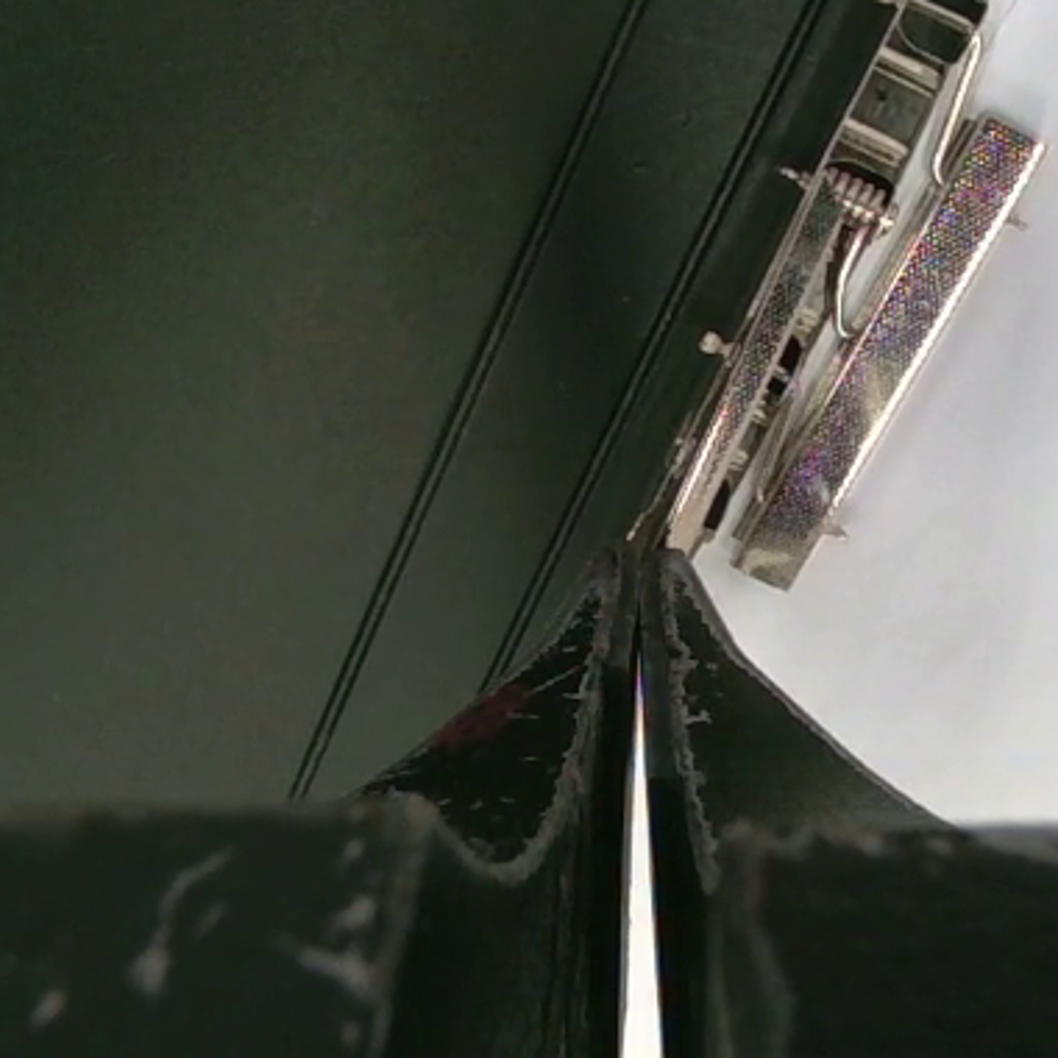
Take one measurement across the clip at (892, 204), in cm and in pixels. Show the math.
Actual size ≈ 7.4 cm
Endpoints: (735, 531), (981, 22)
Size in the image = sqrt((981 - 735)^2 + (531 - 22)^2) = 565 px
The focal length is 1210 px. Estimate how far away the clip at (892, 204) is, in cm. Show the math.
Distance = focal length * actual size / size in the image = 1210 * 7.4 / 565 = 15.8 cm
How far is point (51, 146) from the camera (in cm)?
14.8
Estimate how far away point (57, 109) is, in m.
0.15
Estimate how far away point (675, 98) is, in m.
0.15
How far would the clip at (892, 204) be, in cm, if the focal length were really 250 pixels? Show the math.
Distance = focal length * actual size / size in the image = 250 * 7.4 / 565 = 3.3 cm
